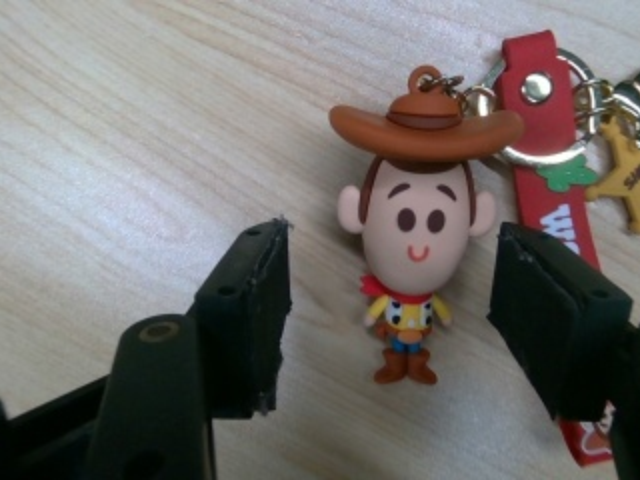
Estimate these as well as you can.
- true distance the spot at pixel <403, 293> to the spot at pixel <559, 29>: 7.8cm
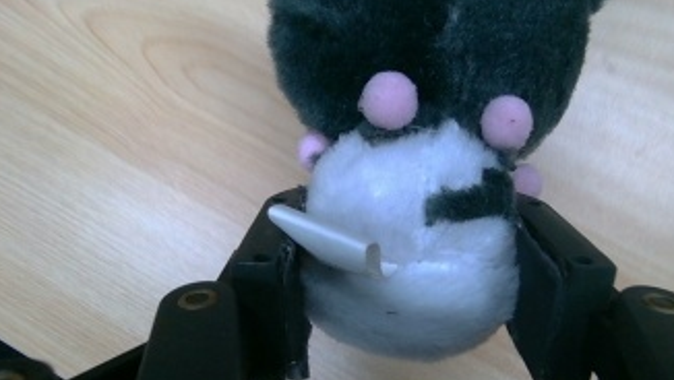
- true distance the spot at pixel <79, 50> to the spot at pixel <608, 234>: 23.0cm
